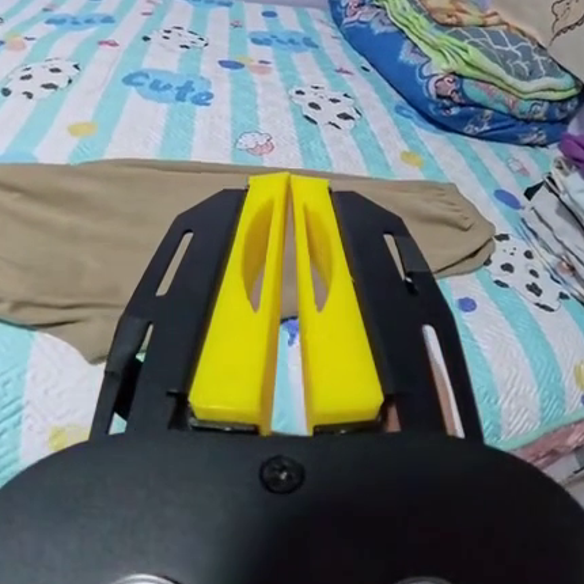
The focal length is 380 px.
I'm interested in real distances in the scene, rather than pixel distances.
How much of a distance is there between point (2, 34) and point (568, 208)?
1.497m

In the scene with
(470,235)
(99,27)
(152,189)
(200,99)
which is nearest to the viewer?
(152,189)

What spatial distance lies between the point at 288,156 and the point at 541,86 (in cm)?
78.7

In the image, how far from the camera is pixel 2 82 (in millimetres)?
621

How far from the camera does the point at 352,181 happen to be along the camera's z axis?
2.181 feet

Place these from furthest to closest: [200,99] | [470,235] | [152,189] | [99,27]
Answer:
1. [99,27]
2. [200,99]
3. [470,235]
4. [152,189]

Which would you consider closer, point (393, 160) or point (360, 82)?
point (393, 160)

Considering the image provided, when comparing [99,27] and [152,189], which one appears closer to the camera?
[152,189]

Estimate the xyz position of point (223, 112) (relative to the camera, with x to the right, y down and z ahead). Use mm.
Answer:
(-146, -367, 724)

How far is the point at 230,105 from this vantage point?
743 mm

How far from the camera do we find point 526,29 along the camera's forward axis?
913 millimetres

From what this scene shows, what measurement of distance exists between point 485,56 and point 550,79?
0.280m

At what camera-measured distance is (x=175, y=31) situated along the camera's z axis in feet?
3.126

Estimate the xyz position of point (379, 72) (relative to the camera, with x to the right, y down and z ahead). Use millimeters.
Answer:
(280, -664, 1026)

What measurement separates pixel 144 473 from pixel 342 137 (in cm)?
79.8

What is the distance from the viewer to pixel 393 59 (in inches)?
36.23

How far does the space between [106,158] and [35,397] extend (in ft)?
1.359

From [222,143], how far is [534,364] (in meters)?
0.644

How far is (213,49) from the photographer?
3.000ft

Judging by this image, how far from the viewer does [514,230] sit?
0.701 m

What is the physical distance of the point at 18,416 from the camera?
0.344 m

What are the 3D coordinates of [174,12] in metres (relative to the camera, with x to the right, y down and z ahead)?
(-0.423, -0.938, 1.040)

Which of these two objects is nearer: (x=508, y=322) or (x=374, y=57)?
(x=508, y=322)
